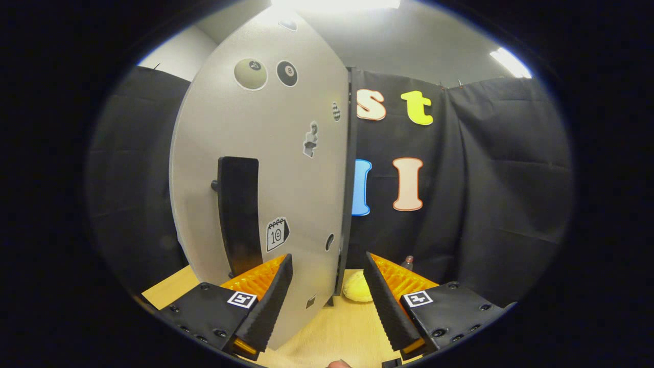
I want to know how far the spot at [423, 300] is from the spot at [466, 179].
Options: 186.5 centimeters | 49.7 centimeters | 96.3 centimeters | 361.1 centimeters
96.3 centimeters
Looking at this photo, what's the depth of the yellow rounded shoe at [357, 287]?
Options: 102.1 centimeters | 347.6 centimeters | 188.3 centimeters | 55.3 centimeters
55.3 centimeters
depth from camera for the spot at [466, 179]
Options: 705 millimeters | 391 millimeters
705 millimeters
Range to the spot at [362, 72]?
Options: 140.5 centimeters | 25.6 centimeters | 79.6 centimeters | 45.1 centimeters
79.6 centimeters
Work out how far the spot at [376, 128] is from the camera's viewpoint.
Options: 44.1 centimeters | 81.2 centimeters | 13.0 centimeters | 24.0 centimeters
81.2 centimeters
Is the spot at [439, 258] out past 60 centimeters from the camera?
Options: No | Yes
Yes
